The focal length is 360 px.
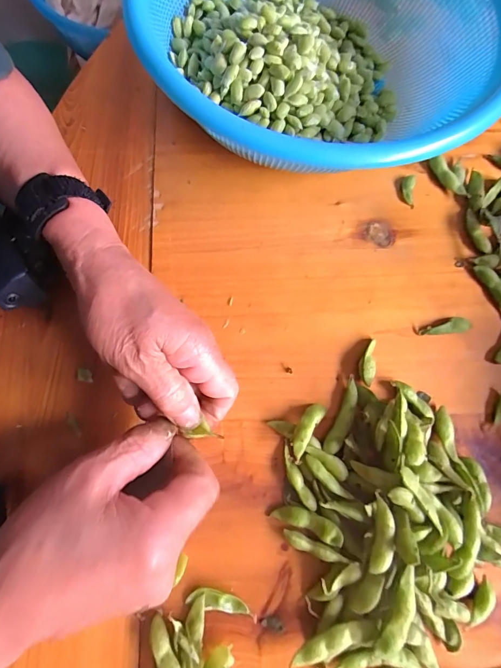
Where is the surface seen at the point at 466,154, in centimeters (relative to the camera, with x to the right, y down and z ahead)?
(19.1, -16.8, 34.2)

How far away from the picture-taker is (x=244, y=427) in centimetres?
27.3

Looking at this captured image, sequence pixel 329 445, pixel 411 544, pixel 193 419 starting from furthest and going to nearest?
pixel 329 445 > pixel 411 544 > pixel 193 419

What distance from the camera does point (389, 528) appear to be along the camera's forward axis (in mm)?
252

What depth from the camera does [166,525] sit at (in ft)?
0.61

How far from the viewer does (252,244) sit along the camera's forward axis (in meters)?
0.29

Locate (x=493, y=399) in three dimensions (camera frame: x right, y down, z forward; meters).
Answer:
(0.174, 0.042, 0.309)

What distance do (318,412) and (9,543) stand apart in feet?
0.64

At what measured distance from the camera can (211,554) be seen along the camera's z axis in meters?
0.26

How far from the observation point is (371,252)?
31.1 cm

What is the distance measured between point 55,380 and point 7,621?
13.7cm

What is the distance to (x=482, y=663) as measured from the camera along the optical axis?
0.28 metres

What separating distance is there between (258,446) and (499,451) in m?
0.17

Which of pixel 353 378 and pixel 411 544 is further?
pixel 353 378

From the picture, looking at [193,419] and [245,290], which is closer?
[193,419]

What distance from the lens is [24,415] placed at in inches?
9.85

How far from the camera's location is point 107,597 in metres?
0.17

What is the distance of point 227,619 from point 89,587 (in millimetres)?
119

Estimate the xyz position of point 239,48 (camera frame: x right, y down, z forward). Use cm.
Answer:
(-0.9, -21.5, 24.4)

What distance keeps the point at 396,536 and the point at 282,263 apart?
19.2 centimetres

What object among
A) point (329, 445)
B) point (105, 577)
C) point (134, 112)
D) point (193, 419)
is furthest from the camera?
point (134, 112)

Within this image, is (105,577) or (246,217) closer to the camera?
(105,577)

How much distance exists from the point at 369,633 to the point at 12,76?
1.407 ft
